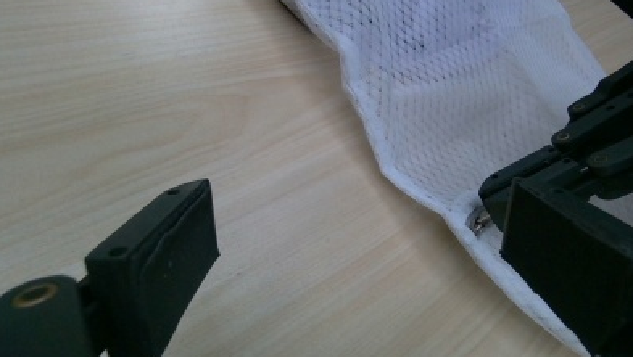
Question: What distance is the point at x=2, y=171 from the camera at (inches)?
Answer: 5.4

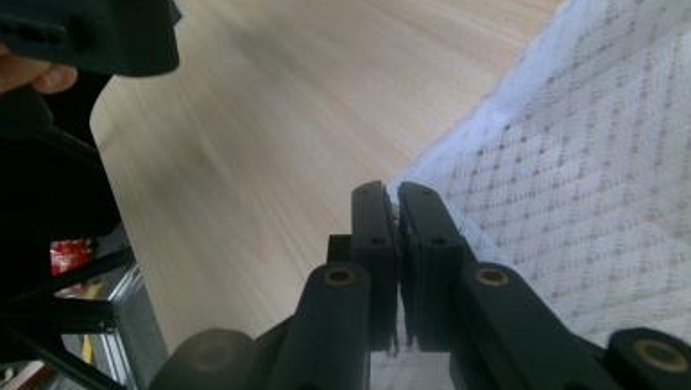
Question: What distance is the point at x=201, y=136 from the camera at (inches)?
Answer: 9.0

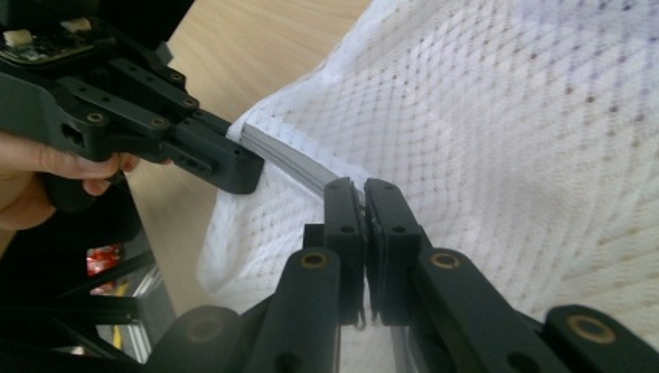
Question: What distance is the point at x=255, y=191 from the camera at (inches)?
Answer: 5.7

